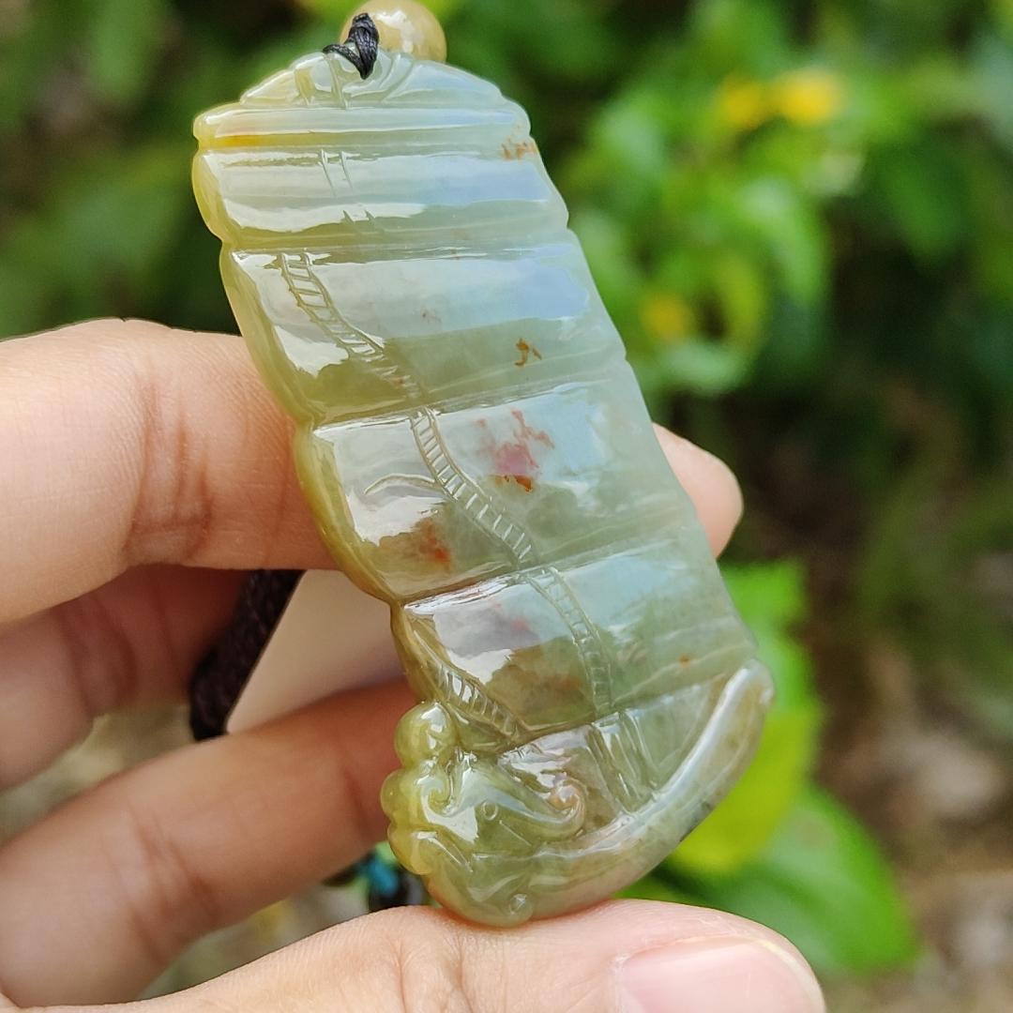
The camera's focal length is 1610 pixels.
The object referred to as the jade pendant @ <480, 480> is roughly 6.4 centimetres long.
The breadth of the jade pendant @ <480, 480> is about 2.4 centimetres.
